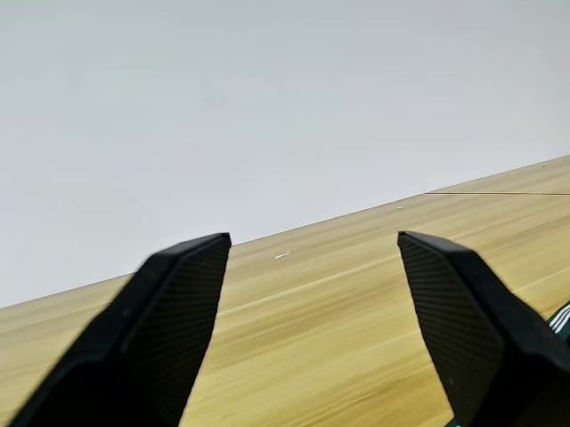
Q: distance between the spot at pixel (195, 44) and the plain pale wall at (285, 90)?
A string stretched from the spot at pixel (195, 44) to the plain pale wall at (285, 90) would measure 175 millimeters.
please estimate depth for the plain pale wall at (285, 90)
The distance from the camera to the plain pale wall at (285, 90) is 534 millimeters.
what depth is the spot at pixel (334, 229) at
Relative to the camera, the spot at pixel (334, 229) sits at a depth of 587 millimeters.
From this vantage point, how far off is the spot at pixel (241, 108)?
Along the camera's viewing axis, the spot at pixel (241, 108) is 523 millimeters out.
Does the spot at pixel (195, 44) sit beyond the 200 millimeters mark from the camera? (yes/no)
yes
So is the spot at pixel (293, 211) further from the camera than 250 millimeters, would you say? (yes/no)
yes
